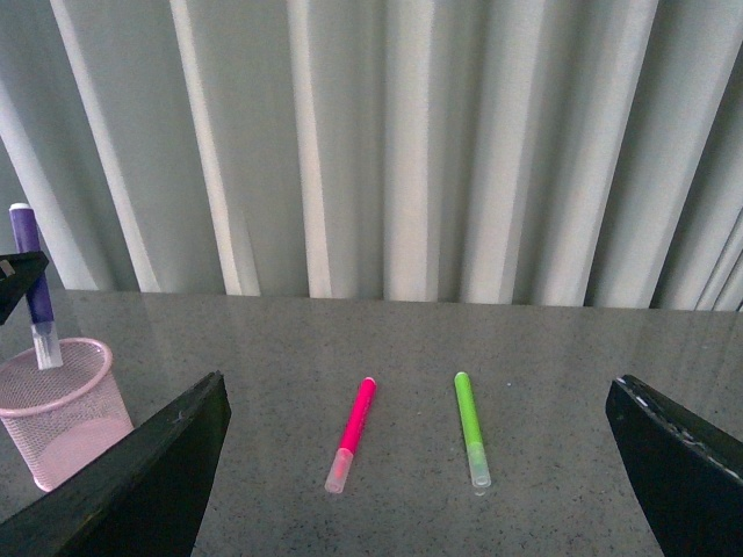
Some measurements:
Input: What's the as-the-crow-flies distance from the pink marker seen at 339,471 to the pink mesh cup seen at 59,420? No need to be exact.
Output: Around 22 centimetres.
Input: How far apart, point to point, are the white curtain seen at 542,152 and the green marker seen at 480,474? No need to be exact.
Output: Around 39 centimetres.
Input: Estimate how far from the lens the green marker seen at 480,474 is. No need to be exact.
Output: Around 39 centimetres.
